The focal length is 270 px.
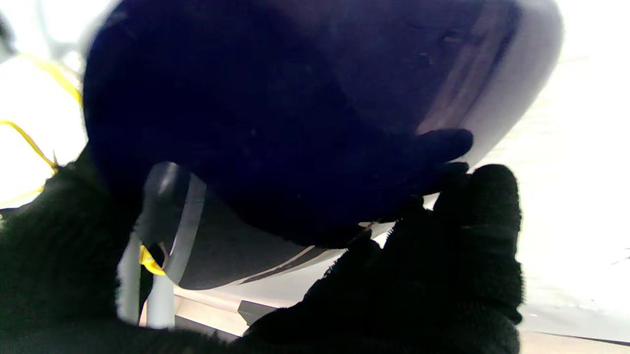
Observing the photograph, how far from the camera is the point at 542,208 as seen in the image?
15.5 cm

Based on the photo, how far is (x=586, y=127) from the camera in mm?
111

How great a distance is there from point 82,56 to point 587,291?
0.39 meters

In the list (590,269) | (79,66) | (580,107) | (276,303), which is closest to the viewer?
(580,107)

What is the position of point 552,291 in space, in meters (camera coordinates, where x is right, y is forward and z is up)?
(0.207, 0.230, -0.098)

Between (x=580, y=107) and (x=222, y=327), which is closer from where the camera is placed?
(x=580, y=107)

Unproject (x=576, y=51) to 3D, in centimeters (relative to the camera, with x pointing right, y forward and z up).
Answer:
(9.1, 9.2, 4.4)

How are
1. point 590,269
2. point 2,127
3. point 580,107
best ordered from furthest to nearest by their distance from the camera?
point 2,127
point 590,269
point 580,107

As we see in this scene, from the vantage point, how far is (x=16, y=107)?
0.19 metres

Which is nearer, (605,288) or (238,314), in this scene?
(605,288)

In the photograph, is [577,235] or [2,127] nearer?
[577,235]

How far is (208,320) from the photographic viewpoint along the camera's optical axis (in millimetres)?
558

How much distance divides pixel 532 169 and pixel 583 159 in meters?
0.02

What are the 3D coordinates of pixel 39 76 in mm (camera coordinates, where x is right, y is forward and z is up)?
(-168, 161, 62)

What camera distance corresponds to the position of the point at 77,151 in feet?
0.73

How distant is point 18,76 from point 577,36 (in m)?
0.29

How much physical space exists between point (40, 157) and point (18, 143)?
18 mm

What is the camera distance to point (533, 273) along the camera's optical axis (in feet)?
0.69

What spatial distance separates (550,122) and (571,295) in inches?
8.12

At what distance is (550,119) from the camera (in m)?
0.11

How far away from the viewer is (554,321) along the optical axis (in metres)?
0.28

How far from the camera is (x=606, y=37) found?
0.09m

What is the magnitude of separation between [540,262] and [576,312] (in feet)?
0.39
